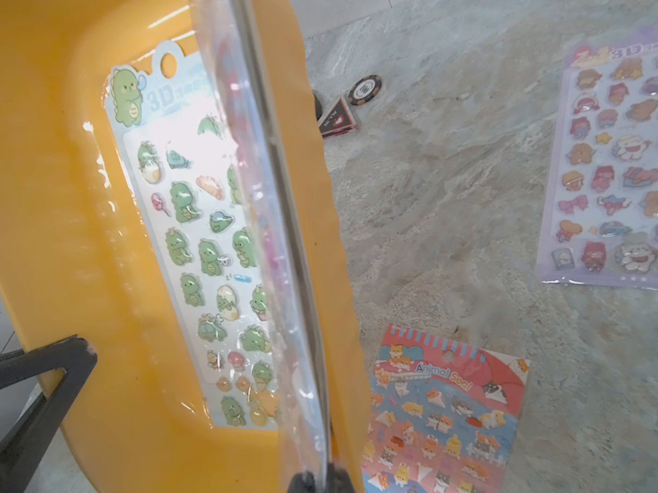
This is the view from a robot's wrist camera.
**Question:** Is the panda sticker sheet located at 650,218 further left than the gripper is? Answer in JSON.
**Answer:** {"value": false}

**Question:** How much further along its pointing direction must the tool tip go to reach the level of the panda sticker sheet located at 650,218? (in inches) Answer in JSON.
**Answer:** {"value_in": 5.8}

